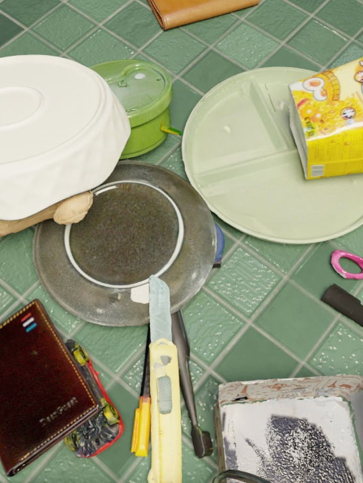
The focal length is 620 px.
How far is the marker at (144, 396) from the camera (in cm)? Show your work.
Edge pixels: (149, 325), (139, 456)
Real size across the view ~ 11.9 cm
Size in pixels = sqrt((149 - 139)**2 + (456 - 325)**2) = 131 px
Distance = focal length * real size / size in pixels = 620 * 11.9 / 131 = 56.3 cm
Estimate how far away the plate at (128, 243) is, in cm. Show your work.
Edge pixels: (59, 305), (201, 196)
Real size across the view ~ 17.1 cm
Size in pixels = sqrt((201 - 59)**2 + (305 - 196)**2) = 179 px
Distance = focal length * real size / size in pixels = 620 * 17.1 / 179 = 59.2 cm
